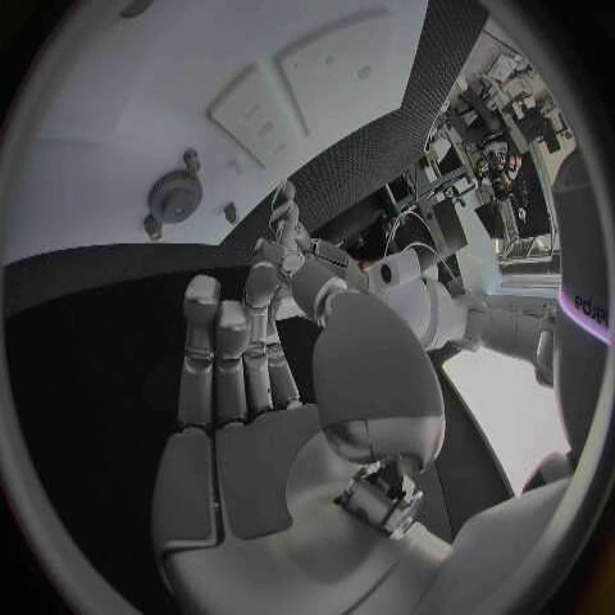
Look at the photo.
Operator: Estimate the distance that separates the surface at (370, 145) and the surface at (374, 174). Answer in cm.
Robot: 17.0
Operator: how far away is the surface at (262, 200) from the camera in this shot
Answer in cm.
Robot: 27.5
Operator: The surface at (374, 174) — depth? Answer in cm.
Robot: 41.3
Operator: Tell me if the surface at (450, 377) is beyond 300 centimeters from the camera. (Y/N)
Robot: N
